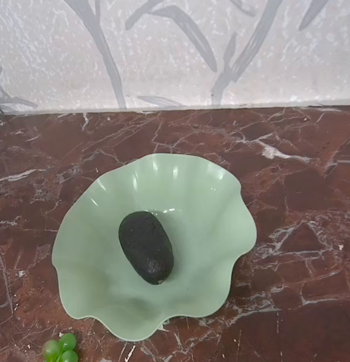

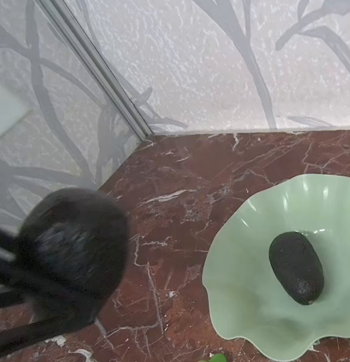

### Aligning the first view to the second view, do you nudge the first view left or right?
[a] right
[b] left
[a]

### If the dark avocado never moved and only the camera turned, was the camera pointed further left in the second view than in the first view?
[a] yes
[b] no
[a]

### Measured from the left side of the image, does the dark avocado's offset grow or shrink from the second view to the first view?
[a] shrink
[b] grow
[a]

